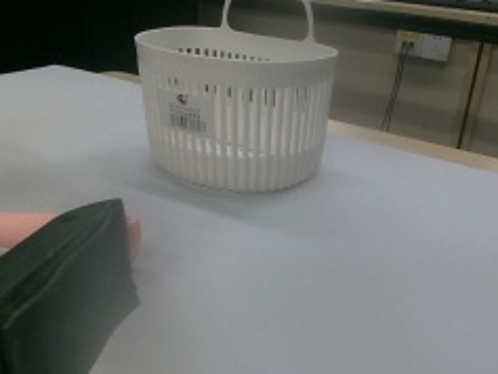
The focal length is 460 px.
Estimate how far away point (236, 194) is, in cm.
34.5
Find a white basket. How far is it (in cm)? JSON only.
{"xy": [236, 85], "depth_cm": 30.3}
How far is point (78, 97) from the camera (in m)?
0.527
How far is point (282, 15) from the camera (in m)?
1.523
